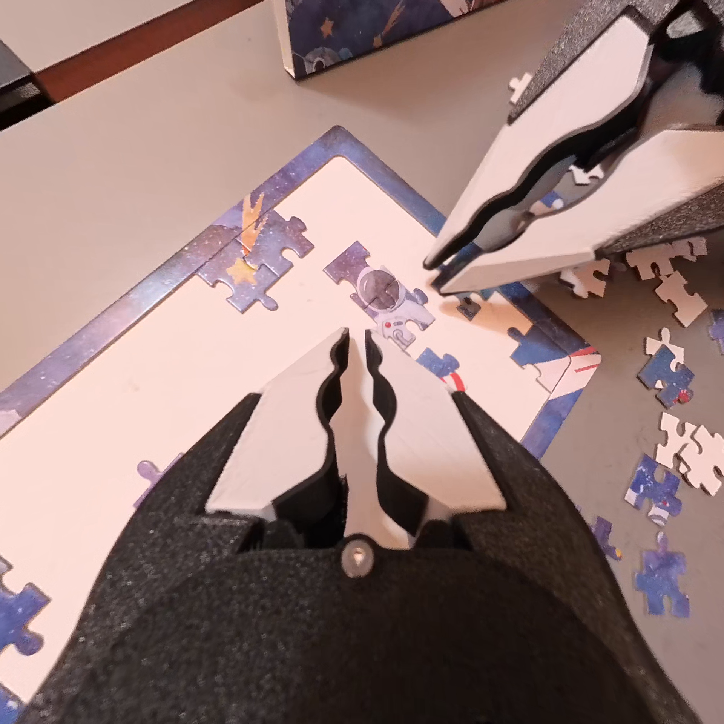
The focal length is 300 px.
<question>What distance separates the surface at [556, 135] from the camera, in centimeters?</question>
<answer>11.5 cm</answer>
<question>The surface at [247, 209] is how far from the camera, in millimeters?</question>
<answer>166 mm</answer>
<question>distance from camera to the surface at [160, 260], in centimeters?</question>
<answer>15.3 cm</answer>
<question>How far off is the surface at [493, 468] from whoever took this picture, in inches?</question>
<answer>2.8 in</answer>
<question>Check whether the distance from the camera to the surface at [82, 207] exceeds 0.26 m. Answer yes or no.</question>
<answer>no</answer>
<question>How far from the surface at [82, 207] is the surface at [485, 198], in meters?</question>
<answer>0.194 m</answer>
